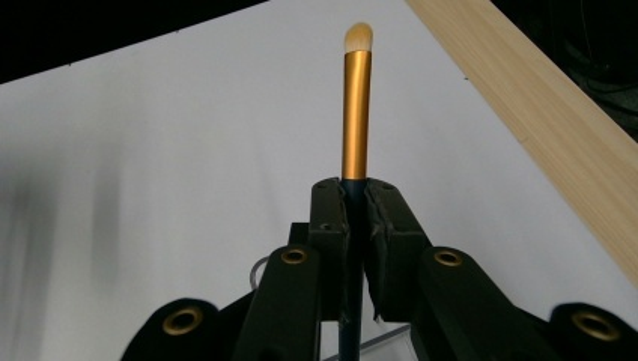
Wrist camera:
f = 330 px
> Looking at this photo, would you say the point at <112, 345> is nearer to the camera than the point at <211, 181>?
Yes.
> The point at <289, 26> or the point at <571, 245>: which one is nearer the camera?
The point at <571, 245>.
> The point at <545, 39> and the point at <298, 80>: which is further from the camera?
The point at <545, 39>.
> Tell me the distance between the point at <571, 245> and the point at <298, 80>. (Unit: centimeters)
26.0 cm.
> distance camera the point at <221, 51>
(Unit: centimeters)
34.7 cm.
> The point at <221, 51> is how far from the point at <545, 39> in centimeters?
129.8 cm.
